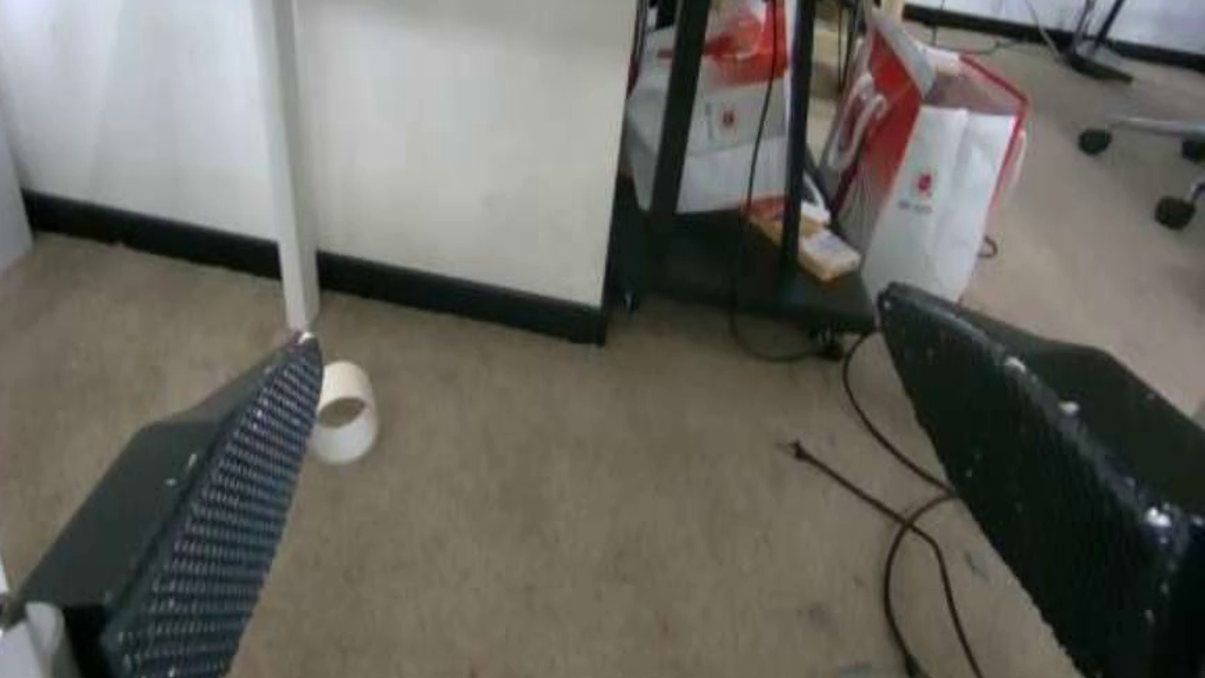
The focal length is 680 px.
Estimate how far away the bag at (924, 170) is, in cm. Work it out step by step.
Real size ≈ 29.0 cm
Opposite edges: (827, 139), (999, 194)
Size in pixels = √((999 − 827)² + (194 − 139)²) = 181 px
Distance = focal length × real size ÷ size in pixels = 680 × 29.0 ÷ 181 = 109.0 cm
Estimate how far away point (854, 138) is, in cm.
117.9
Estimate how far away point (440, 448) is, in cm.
79.5
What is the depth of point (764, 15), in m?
0.977
